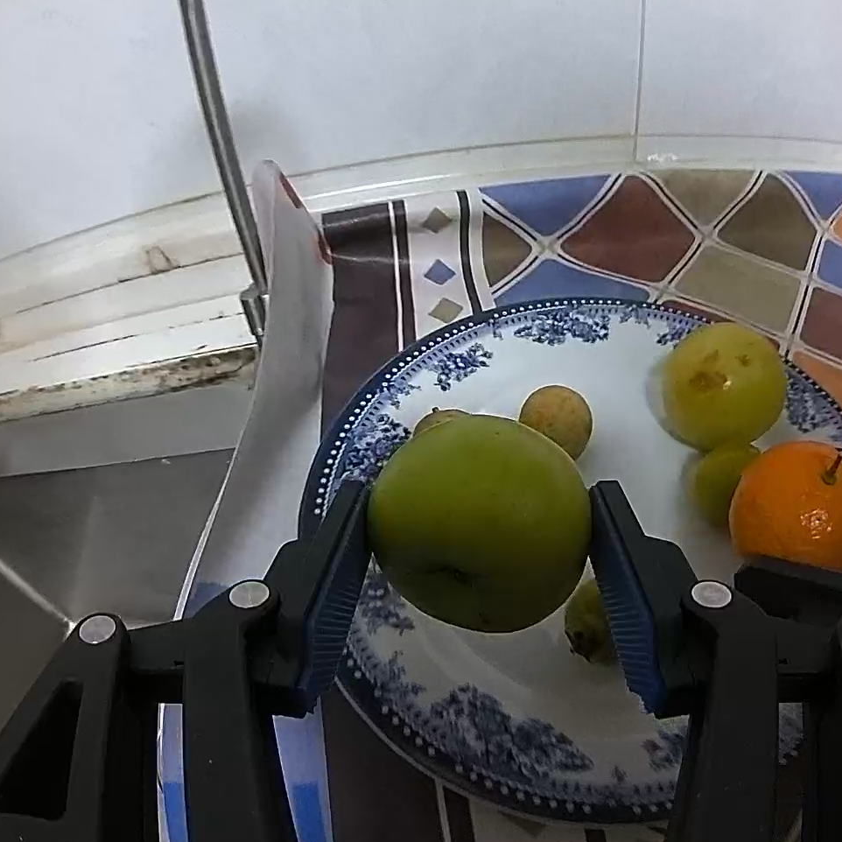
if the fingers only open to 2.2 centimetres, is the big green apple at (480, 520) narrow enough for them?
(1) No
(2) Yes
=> 1
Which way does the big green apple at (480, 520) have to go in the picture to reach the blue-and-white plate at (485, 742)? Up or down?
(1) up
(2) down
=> 2
